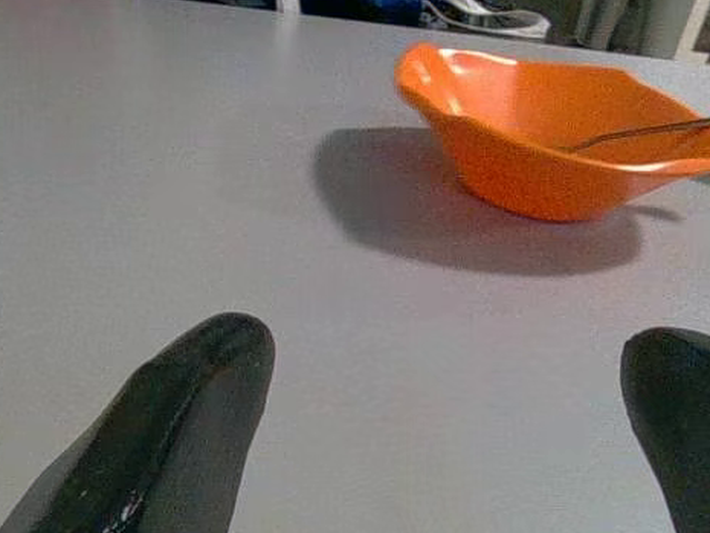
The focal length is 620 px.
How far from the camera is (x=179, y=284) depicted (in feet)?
0.793

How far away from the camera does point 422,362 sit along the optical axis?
8.60 inches

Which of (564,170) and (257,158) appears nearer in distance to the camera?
(564,170)

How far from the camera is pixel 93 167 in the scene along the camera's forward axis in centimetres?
32.0

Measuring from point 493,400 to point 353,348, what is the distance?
5.2cm

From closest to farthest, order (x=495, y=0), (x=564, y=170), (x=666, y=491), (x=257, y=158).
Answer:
(x=666, y=491) → (x=564, y=170) → (x=257, y=158) → (x=495, y=0)

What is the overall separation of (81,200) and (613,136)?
0.300 m

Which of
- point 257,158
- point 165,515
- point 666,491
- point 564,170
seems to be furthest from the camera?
point 257,158

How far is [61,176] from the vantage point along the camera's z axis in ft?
1.009

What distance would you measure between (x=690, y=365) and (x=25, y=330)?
200 millimetres

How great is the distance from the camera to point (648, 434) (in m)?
0.092

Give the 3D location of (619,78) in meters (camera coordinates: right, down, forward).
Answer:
(0.172, -0.123, 0.399)

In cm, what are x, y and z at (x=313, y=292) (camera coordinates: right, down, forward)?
(-1.6, 1.0, 24.8)

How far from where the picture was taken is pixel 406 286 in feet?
0.857

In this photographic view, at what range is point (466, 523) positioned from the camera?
0.163 metres

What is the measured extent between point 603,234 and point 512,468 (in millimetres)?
190

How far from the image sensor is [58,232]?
0.264 m

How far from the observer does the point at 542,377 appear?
21.9 centimetres

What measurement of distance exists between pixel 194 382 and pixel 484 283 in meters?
0.211

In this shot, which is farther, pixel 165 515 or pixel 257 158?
pixel 257 158

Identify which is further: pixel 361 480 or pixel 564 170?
pixel 564 170

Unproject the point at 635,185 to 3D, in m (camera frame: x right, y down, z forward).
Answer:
(0.136, -0.039, 0.293)

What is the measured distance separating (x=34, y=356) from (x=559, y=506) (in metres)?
0.165
